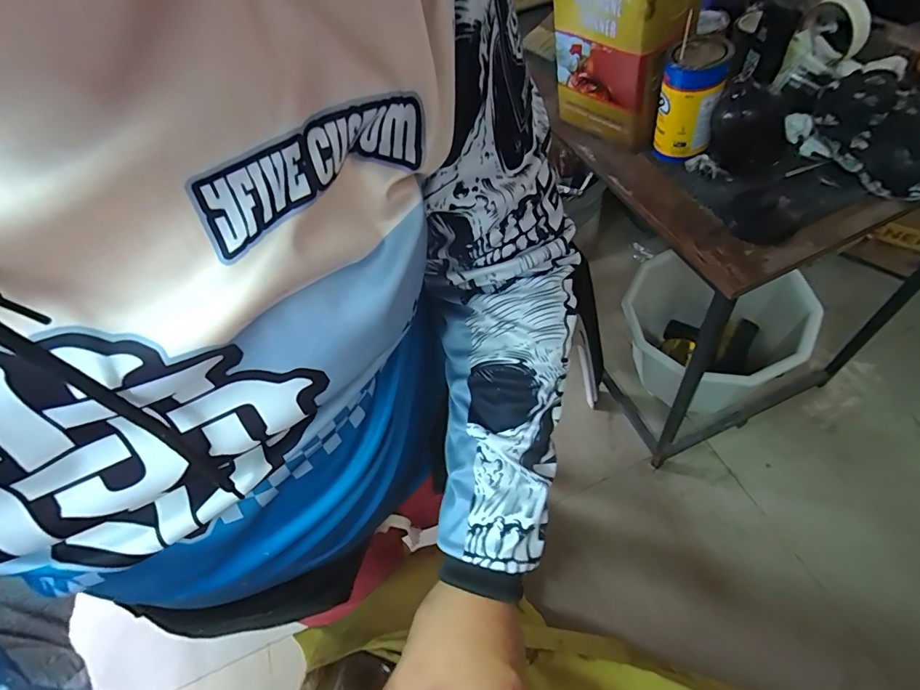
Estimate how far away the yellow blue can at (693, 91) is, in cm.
58.8
